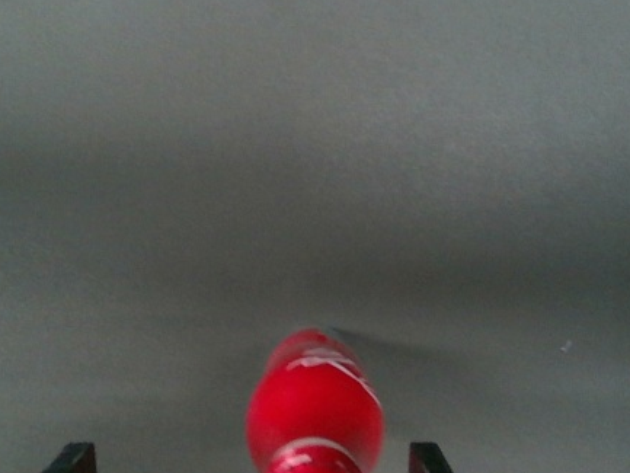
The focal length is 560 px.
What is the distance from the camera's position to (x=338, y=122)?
1.041 feet

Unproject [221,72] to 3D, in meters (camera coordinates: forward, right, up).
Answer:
(0.318, -0.053, 0.093)

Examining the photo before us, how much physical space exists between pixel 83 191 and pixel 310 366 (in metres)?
0.193

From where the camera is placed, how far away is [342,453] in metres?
0.140

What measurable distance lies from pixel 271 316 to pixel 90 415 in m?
0.117

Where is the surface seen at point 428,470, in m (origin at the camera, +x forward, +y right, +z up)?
(0.119, 0.024, -0.050)

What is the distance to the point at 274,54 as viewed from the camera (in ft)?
1.046

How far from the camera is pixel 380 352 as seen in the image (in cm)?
31.0

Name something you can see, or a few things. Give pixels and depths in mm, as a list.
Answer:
- coke bottle (315, 424): 157 mm

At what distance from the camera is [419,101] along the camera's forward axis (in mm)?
319

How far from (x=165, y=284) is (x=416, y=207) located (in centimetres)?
14.7

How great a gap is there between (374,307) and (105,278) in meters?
0.152

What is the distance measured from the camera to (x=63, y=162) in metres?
0.313

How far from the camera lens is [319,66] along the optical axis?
0.319 metres

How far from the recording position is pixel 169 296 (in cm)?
31.0
